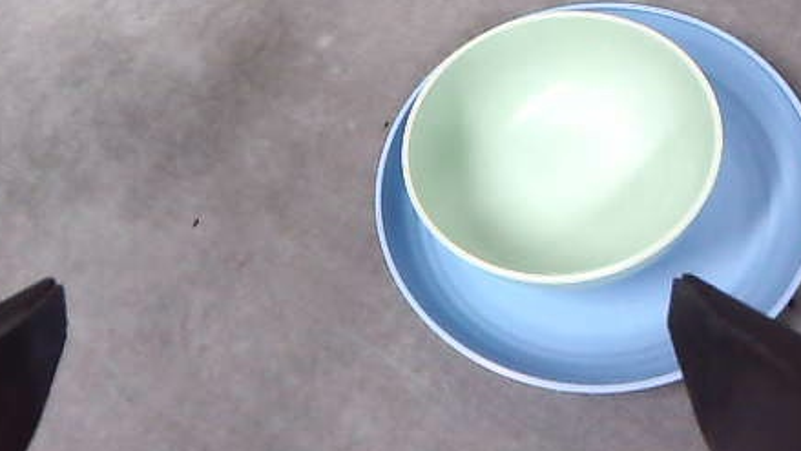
Input: Straight-line distance, the bowl seen at (562, 143) to the plate seen at (780, 203) in centimeters? No need to be exact.
Output: 10 cm
Input: 27 cm of clearance, enough for the bowl seen at (562, 143)? Write 1 for yes and 0 for no.
Output: 1
